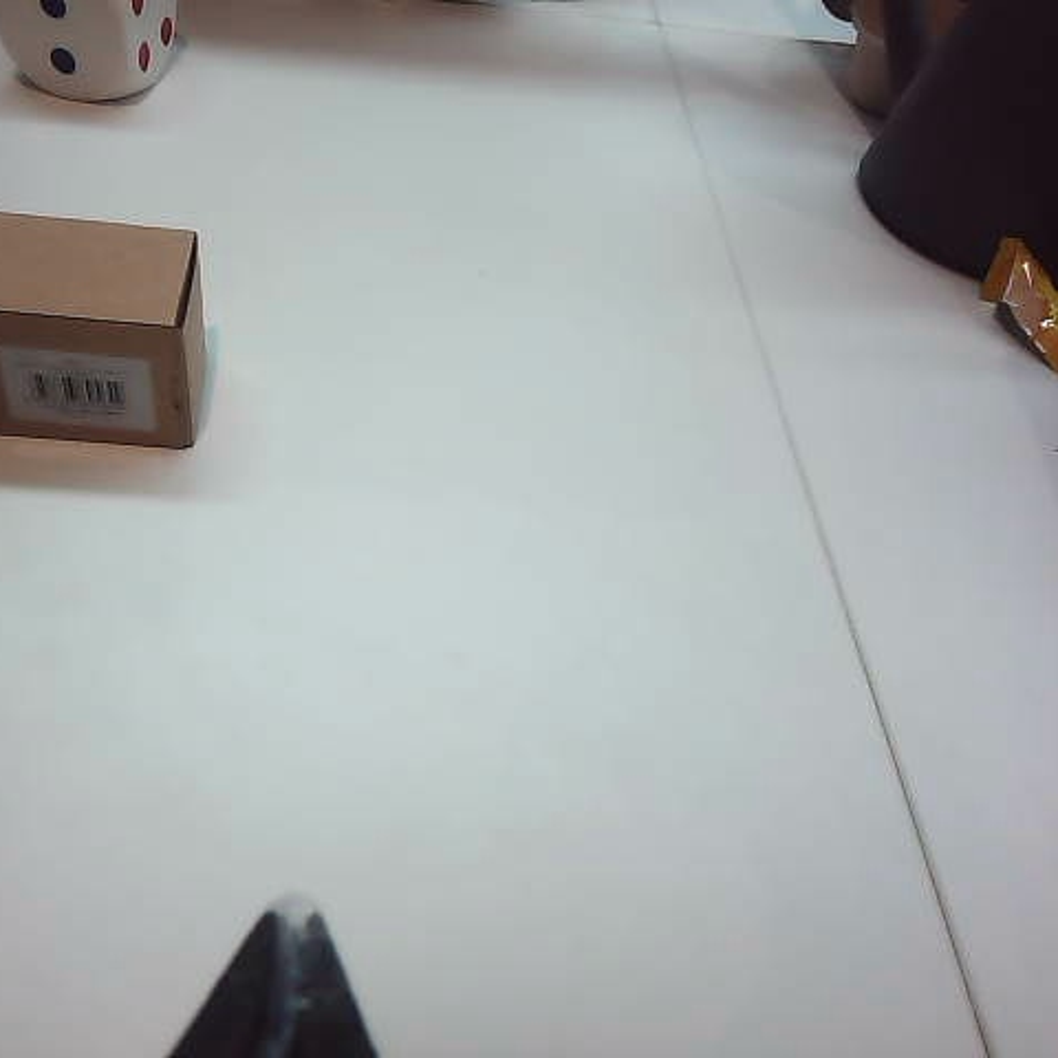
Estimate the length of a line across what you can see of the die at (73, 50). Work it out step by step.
Real size ≈ 9.5 cm
Endpoints: (7, 50), (173, 50)
Size in the image = 173 − 7 = 166 px
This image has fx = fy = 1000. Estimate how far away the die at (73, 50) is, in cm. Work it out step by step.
Depth = focal length × real size ÷ size in the image = 1000 × 9.5 ÷ 166 = 57.2 cm
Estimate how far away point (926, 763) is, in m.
0.371
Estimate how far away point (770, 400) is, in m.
0.489
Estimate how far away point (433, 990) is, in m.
0.305
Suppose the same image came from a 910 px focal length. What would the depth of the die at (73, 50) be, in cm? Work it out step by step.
Depth = focal length × real size ÷ size in the image = 910 × 9.5 ÷ 166 = 52.1 cm
